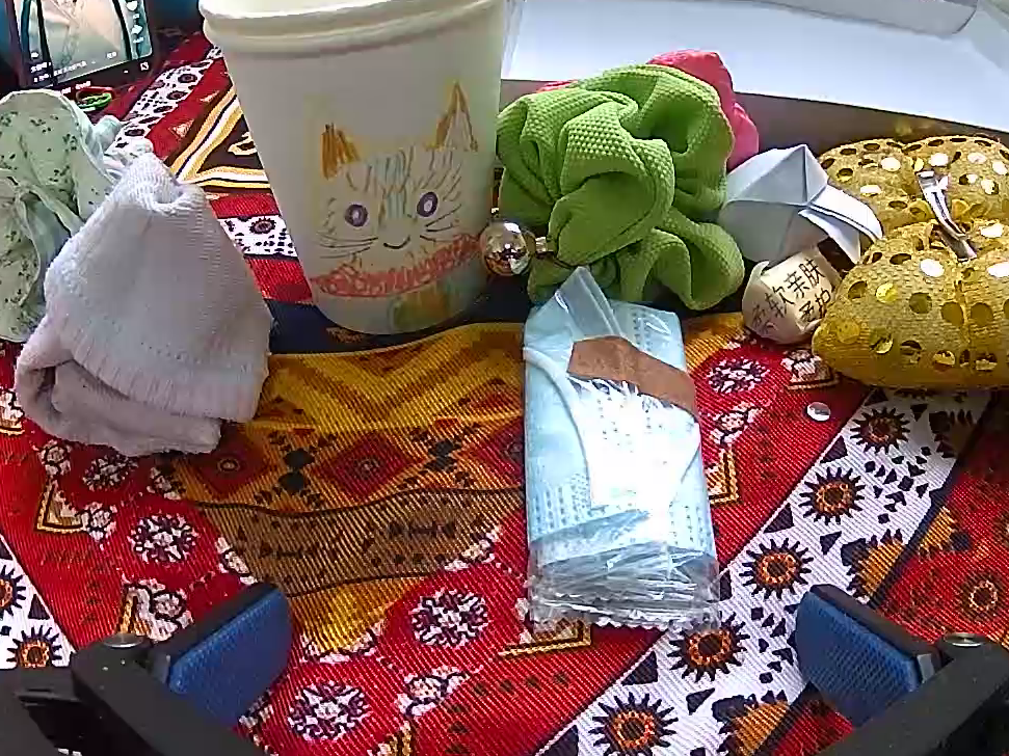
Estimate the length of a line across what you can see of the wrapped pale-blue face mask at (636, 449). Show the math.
True span ≈ 3.9 cm
Opposite edges: (525, 452), (700, 448)
Apparent span = √((700 − 525)² + (452 − 448)²) = 175 px
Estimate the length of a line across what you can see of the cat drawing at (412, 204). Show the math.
True span ≈ 3.6 cm
Opposite edges: (321, 203), (467, 206)
Apparent span = √((467 − 321)² + (206 − 203)²) = 146 px
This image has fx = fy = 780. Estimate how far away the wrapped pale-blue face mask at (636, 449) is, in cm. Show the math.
Distance from the camera = focal length × true span ÷ apparent span = 780 × 3.9 ÷ 175 = 17.4 cm
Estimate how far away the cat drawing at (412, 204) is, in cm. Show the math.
Distance from the camera = focal length × true span ÷ apparent span = 780 × 3.6 ÷ 146 = 19.2 cm
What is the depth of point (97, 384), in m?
0.156
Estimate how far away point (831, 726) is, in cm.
13.3
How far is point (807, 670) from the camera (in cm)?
13.0
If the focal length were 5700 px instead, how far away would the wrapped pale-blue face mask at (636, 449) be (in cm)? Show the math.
Distance from the camera = focal length × true span ÷ apparent span = 5700 × 3.9 ÷ 175 = 127.0 cm
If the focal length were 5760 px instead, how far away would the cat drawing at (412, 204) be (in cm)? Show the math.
Distance from the camera = focal length × true span ÷ apparent span = 5760 × 3.6 ÷ 146 = 142.0 cm
